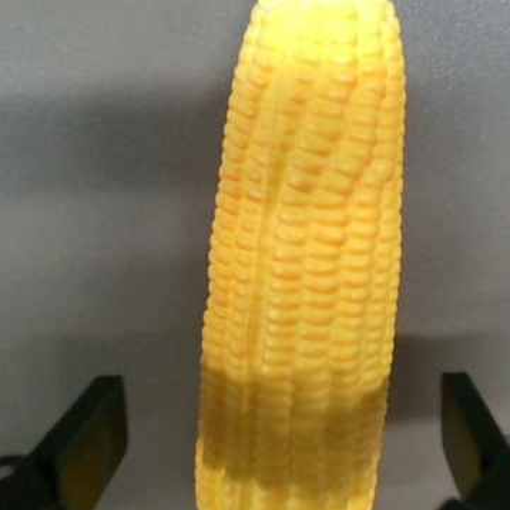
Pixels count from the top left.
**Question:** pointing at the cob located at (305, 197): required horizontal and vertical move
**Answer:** In the plane normal to the approach direction, the tool must move to align with the cob located at (305, 197) by 7 millimetres right and 61 millimetres up.

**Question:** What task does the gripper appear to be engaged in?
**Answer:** The gripper appears to be positioned to grasp an ear of corn.

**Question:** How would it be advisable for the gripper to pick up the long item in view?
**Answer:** It would be advisable to close the fingers gently on its two long sides, across its narrower dimension.

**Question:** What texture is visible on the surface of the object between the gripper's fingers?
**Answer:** Its surface is covered in rows of small, rounded, raised kernels.

